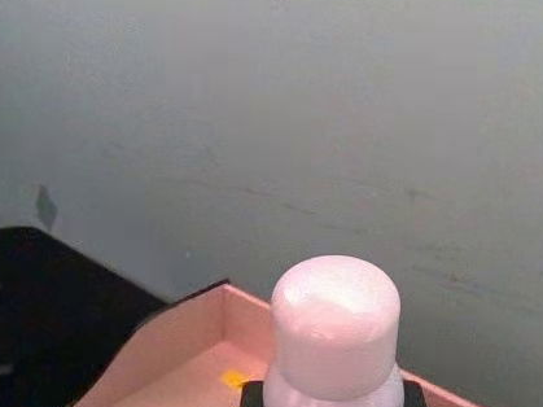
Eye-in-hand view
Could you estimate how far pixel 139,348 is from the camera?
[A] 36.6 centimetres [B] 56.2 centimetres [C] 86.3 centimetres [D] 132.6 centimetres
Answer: A
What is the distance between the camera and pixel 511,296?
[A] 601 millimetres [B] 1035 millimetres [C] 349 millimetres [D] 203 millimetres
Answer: C
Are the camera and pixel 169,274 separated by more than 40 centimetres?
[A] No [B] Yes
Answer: B
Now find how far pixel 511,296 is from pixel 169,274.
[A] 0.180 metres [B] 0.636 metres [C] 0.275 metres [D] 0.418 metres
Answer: D
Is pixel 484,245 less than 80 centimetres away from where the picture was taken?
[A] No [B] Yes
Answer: B
